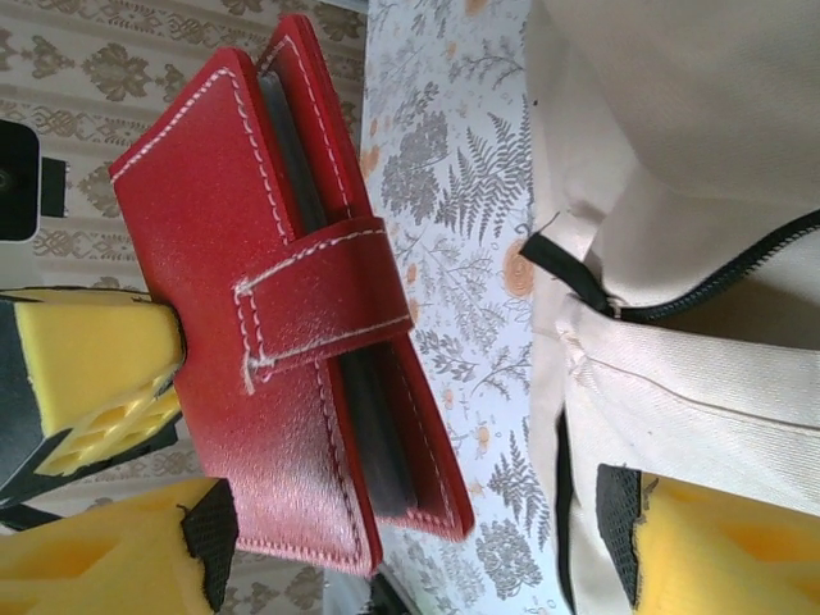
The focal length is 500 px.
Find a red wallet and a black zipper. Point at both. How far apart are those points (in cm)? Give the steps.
Red wallet: pixel (272, 297), depth ≈ 10.3 cm
Black zipper: pixel (547, 255), depth ≈ 18.5 cm
Difference across the image ≈ 8.1 cm
Depth difference = 18.5 - 10.3 = 8.2 cm
Distance = sqrt(difference across the image^2 + depth difference^2) = sqrt(8.1^2 + 8.2^2) = 11.5 cm
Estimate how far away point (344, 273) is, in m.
0.095
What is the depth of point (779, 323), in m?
0.135
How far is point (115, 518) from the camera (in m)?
0.074
